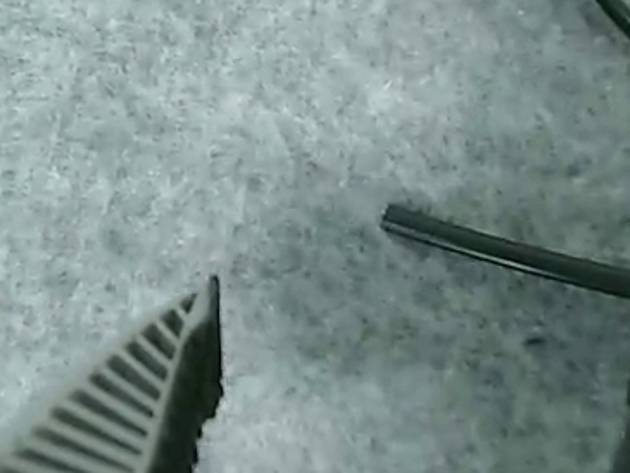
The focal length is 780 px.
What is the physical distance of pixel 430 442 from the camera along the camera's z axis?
0.162 meters

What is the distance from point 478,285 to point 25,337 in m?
0.094

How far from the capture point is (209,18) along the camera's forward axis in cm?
16.6

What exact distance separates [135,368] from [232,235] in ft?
0.213

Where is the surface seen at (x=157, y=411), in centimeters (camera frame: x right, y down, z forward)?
(-1.9, 2.1, 9.5)

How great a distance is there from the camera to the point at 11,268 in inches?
6.44

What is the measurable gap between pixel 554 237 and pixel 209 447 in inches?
3.27

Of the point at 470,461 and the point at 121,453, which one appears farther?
the point at 470,461

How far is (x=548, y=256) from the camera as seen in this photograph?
16.2cm

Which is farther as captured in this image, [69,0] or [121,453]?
[69,0]

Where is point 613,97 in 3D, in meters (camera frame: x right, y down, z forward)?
(0.064, -0.030, 0.165)

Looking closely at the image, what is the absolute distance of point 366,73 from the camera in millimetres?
165

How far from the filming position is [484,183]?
0.165m

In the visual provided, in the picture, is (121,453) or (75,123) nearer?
(121,453)

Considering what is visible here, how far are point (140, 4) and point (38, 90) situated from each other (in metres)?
0.029

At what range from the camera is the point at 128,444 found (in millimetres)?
90

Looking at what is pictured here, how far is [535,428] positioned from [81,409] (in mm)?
101

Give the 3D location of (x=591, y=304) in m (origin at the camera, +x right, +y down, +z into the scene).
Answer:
(0.057, 0.014, 0.163)

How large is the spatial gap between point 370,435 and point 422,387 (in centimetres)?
1.4

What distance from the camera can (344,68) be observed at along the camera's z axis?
0.543ft

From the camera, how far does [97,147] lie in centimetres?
16.5
